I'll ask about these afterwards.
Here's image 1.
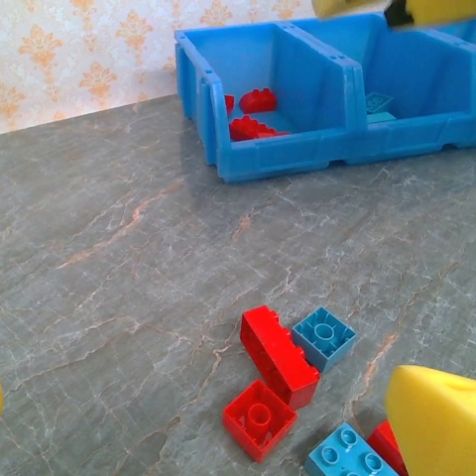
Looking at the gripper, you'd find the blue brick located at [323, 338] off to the right in this shot.
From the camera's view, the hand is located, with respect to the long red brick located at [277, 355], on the left.
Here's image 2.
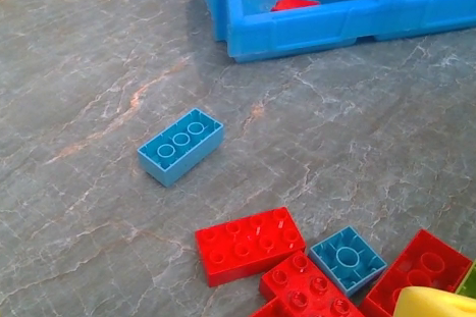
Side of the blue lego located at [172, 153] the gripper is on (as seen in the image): right
